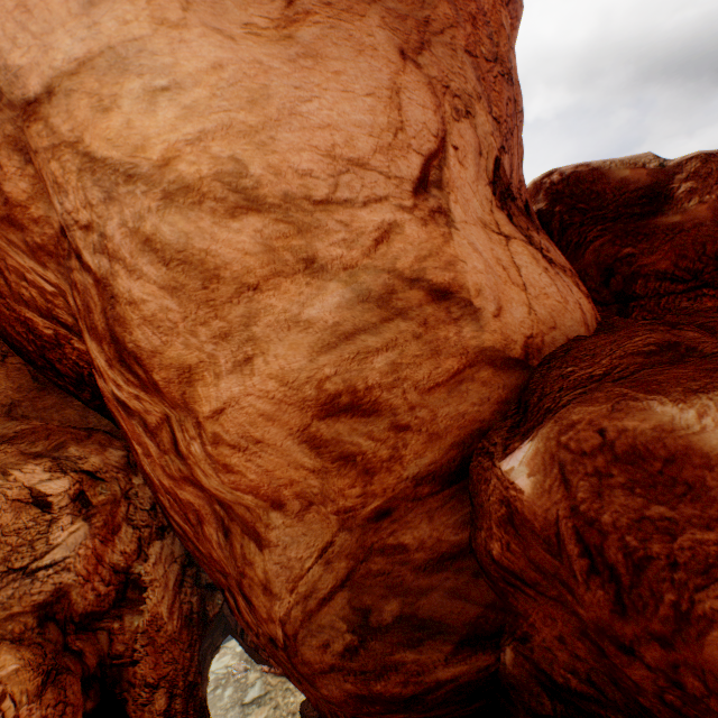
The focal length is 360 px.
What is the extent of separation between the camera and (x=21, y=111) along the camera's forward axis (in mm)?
6434

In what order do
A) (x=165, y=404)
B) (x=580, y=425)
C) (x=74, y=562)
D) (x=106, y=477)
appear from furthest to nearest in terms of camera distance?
(x=106, y=477) > (x=74, y=562) > (x=165, y=404) > (x=580, y=425)

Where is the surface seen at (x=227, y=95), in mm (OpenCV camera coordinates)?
(-2291, -4571, 6238)

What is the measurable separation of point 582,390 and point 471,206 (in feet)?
16.0

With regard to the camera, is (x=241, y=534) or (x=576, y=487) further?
(x=241, y=534)

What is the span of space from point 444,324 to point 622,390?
302 cm

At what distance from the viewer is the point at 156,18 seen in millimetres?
6281

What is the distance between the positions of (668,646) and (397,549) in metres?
4.30

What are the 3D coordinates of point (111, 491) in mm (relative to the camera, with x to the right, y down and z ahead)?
(-7881, 4235, 11438)

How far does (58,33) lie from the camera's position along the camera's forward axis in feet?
21.0

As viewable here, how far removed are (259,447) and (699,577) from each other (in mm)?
6643

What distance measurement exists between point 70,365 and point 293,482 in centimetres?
1038

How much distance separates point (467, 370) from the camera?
6.98 meters

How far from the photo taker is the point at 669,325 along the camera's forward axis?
623 cm

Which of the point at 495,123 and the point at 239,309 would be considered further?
the point at 495,123

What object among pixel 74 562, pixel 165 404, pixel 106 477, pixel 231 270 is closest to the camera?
pixel 231 270

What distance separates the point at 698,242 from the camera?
1605 centimetres

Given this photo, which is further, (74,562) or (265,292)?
(74,562)

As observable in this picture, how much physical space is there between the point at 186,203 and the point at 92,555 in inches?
394

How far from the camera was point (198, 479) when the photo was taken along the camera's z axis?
805 centimetres

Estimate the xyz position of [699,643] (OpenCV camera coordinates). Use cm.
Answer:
(428, 358, 452)

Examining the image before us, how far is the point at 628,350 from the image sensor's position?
20.3 feet

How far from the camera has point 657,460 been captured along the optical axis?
4812 mm
